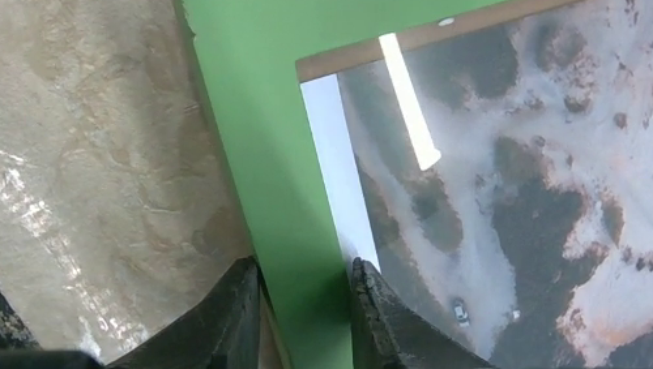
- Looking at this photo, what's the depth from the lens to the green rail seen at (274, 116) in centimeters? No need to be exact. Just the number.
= 13
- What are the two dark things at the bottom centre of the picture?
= Gripper fingers
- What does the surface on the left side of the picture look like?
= It is a shiny, uneven brownish surface.
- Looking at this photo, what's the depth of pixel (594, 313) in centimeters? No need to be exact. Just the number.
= 20
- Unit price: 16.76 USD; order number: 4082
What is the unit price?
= 16.76 USD
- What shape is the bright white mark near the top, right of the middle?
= A long, narrow strip
